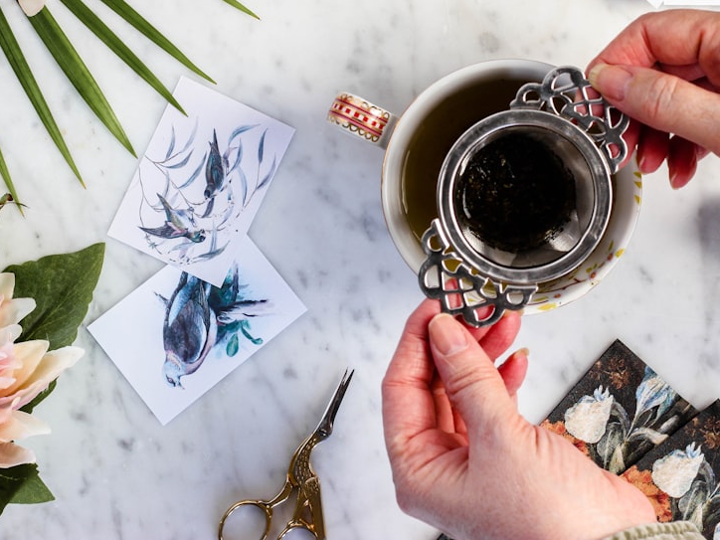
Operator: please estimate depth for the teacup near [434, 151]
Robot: ~46.7 centimeters
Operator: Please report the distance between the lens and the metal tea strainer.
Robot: ~45.4 centimeters
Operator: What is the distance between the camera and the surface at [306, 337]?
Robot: ~51.1 centimeters
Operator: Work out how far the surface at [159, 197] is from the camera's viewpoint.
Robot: ~51.0 centimeters
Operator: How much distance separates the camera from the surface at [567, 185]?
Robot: ~46.1 centimeters
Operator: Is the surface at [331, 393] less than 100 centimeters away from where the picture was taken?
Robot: Yes
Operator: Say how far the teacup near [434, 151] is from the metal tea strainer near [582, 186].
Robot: ~5.9 centimeters
